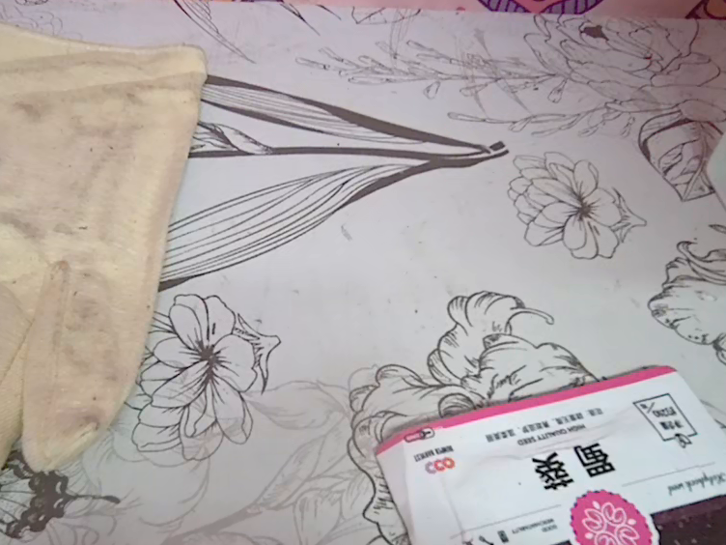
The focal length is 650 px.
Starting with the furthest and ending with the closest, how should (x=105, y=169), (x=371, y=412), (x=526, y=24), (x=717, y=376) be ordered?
1. (x=526, y=24)
2. (x=105, y=169)
3. (x=717, y=376)
4. (x=371, y=412)

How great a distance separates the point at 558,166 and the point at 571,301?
80mm

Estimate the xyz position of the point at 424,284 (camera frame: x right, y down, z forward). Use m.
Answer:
(0.021, 0.005, 0.252)

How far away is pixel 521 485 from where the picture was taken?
0.642ft

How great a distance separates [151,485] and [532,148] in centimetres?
22.6

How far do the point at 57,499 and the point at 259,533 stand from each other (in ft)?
0.195

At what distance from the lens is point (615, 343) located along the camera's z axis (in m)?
0.243

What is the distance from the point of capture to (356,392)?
21.4 centimetres

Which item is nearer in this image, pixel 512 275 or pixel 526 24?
pixel 512 275

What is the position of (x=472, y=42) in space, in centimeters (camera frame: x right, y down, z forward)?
(5.8, -11.9, 38.4)

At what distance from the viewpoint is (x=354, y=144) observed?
308mm

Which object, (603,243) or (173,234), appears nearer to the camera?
(173,234)

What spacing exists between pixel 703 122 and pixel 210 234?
0.253m

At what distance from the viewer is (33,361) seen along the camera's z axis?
19.2 cm

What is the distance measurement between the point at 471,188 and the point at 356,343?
0.331ft

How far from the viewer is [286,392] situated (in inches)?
8.30

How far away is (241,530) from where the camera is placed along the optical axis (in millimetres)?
177

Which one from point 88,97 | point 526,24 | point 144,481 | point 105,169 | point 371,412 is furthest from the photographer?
point 526,24

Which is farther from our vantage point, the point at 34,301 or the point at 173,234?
the point at 173,234

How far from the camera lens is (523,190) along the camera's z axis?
0.298 meters

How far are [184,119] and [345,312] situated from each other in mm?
122

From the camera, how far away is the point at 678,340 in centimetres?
24.8

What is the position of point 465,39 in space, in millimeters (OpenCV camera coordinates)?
(55, -121, 386)
